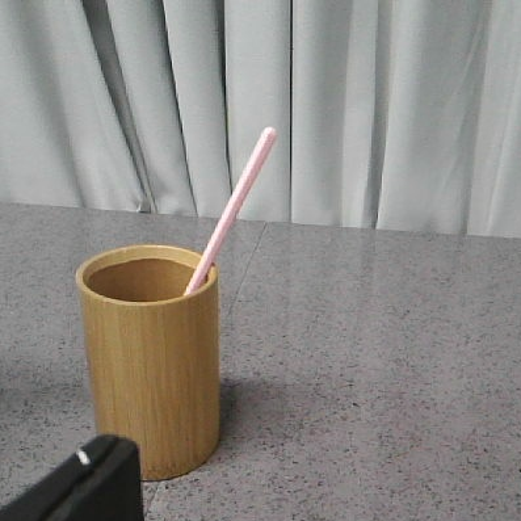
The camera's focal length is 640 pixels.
[INFO] forward gripper travel left to the pale pink chopstick @ (268, 137): 28.5 centimetres
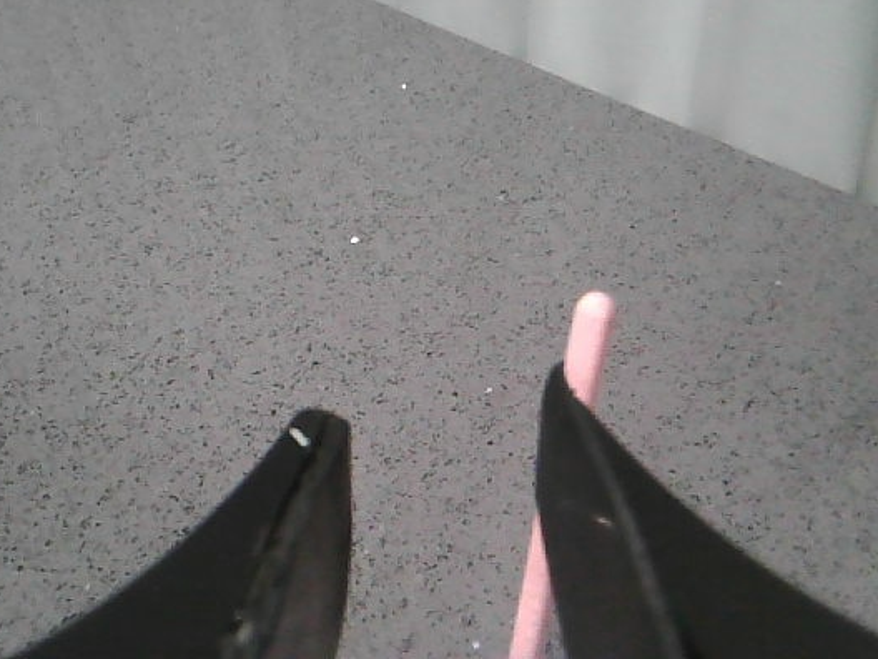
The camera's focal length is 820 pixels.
[INFO] forward gripper travel left to the pale pink chopstick @ (592, 313): 6.3 centimetres
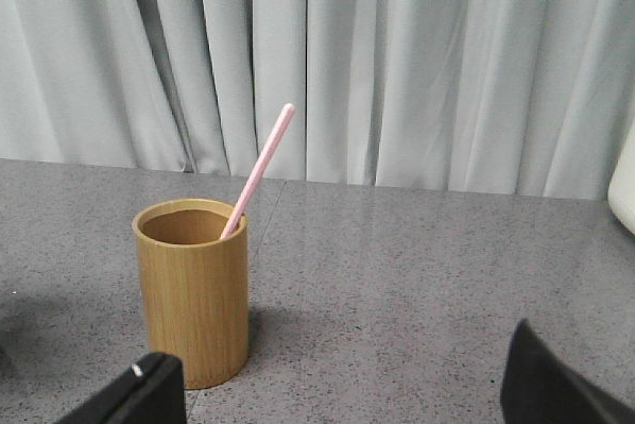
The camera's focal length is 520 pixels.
[INFO] forward gripper travel left to the tan bamboo holder @ (192, 271): 23.8 centimetres
